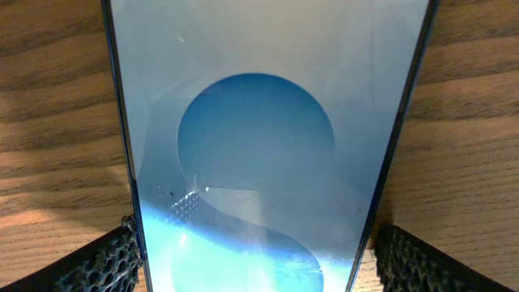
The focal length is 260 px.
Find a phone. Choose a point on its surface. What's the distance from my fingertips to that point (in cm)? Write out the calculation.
Where the fingertips would meet: at (259, 239), depth ≈ 9.5 cm
Phone: at (263, 84), depth ≈ 7.3 cm
Ahead = object depth − fingertip depth = 7.3 − 9.5 = -2.2 cm
Right of the fingertips ≈ 0.2 cm
Down from the fingertips ≈ -5.1 cm
Distance = √(ahead² + right² + down²) = √((-2.2)² + 0.2² + (-5.1)²) = 5.6 cm
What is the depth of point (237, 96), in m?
0.074
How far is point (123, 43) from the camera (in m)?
0.070
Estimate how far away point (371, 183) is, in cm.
8.5
